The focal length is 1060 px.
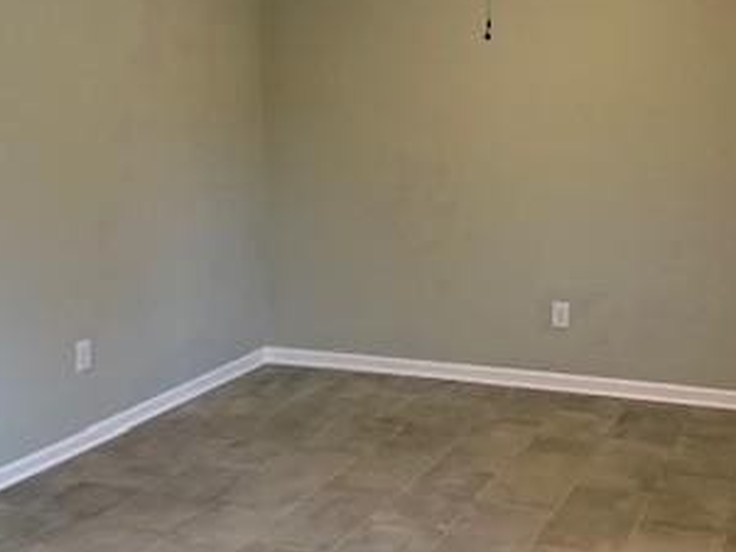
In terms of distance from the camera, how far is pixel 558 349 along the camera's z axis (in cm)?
521

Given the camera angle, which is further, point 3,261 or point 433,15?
point 433,15

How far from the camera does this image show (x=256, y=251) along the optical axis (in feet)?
18.6

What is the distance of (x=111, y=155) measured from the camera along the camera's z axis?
4.57 m

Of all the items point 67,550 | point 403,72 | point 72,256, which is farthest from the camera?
point 403,72

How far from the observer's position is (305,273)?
18.7 ft

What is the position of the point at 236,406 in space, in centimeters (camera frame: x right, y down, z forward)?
(-60, 60, 511)

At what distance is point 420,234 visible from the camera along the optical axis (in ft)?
17.7

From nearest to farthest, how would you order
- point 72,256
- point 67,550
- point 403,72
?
point 67,550
point 72,256
point 403,72

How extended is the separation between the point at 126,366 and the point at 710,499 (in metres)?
2.52

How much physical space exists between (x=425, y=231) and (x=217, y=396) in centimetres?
129

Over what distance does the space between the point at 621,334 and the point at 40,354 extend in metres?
2.59

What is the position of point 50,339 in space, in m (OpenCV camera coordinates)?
(-1.24, 0.24, 4.36)

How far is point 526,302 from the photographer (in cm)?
523

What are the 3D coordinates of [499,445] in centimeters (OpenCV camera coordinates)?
(56, 71, 451)

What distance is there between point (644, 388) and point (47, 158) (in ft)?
9.40

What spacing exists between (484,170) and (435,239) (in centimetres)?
44

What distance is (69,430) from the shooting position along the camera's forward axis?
451 centimetres

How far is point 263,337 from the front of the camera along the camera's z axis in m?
5.81

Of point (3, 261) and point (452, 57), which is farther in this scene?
point (452, 57)

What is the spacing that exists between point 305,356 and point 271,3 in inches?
73.7

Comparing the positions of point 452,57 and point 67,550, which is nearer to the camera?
point 67,550

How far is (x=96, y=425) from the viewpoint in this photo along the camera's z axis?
15.3 ft
